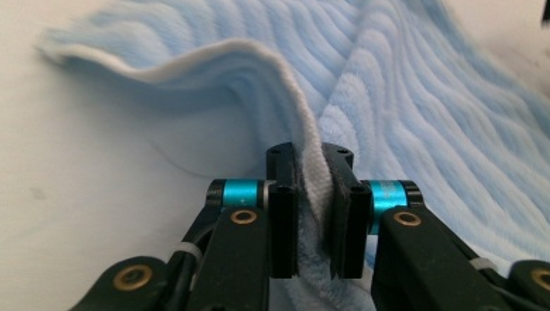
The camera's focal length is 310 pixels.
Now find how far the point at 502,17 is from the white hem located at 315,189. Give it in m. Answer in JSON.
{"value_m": 0.323}
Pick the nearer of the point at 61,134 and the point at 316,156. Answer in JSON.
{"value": "point at 316,156"}
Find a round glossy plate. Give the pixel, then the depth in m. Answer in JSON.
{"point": null, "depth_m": null}
